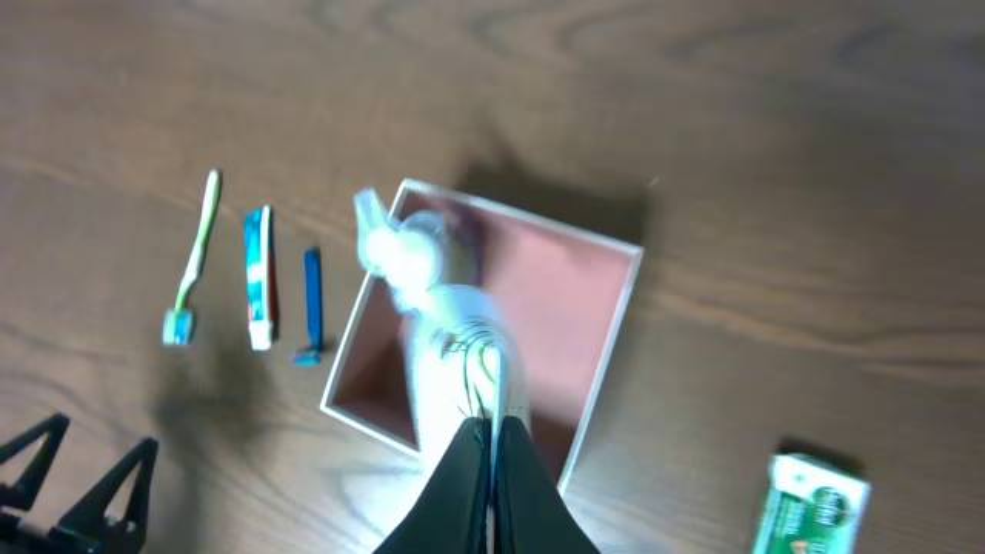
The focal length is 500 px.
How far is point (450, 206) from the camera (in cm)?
42.1
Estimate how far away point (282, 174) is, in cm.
53.2
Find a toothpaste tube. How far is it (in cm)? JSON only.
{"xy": [257, 220], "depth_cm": 52.6}
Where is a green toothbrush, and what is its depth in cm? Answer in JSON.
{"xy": [179, 317], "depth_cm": 52.8}
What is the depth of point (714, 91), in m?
0.44
